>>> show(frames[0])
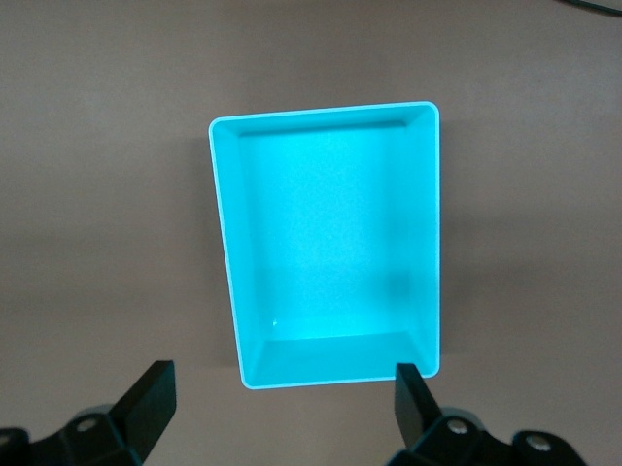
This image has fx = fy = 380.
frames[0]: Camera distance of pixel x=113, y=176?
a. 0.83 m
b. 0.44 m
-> b.
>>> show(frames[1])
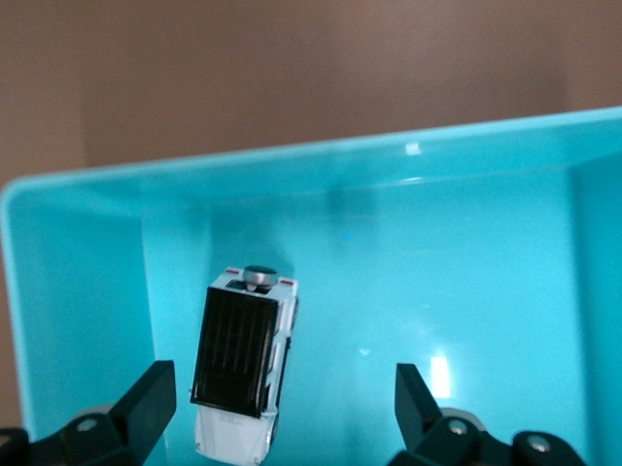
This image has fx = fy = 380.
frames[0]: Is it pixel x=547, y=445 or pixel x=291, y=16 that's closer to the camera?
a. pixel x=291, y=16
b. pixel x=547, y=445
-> b.
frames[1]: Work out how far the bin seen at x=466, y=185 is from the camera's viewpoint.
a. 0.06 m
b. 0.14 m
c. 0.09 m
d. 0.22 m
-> d.
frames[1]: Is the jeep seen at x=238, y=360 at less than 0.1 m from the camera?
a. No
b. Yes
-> a.
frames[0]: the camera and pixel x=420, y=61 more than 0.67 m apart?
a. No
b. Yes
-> a.
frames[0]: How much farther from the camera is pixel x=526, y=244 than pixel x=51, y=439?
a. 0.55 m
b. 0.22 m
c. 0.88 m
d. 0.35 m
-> d.
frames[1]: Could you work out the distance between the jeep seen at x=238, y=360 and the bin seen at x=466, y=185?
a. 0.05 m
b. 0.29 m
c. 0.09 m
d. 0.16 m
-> d.
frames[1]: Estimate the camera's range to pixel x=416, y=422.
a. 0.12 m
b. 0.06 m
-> a.
